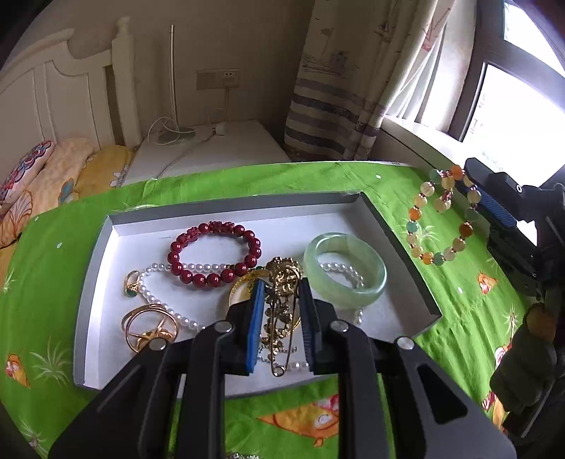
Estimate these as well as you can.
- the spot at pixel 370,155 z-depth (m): 0.55
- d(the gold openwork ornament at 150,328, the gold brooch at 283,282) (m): 0.11
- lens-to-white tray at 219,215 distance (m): 0.22
